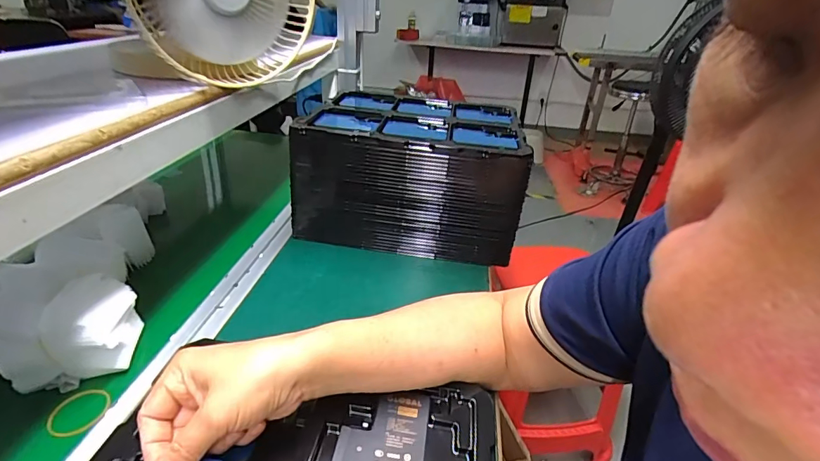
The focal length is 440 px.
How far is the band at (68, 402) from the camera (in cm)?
38.1
